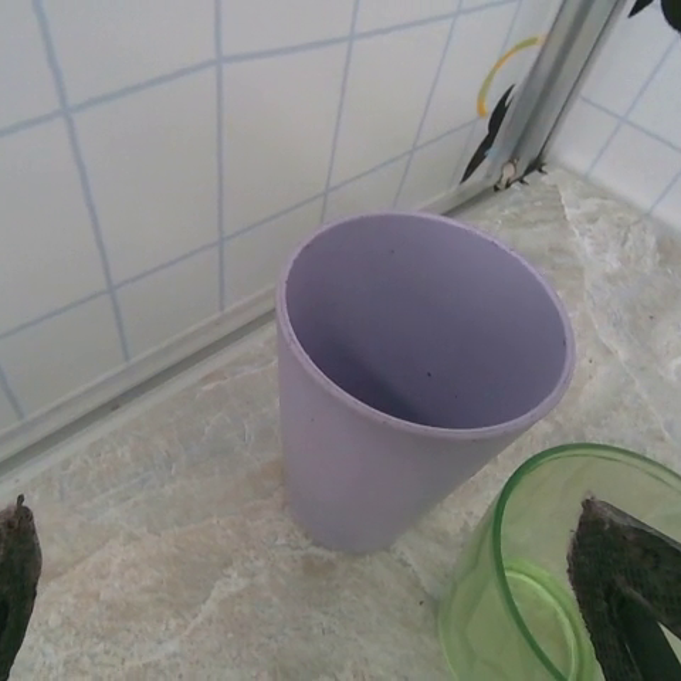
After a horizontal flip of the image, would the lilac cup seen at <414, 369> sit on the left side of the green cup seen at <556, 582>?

No.

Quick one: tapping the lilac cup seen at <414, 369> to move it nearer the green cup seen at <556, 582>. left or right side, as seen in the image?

Left.

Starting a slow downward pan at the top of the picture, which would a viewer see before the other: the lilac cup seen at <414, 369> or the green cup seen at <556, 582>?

The lilac cup.

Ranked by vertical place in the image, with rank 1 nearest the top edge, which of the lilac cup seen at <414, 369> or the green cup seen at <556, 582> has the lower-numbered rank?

The lilac cup.

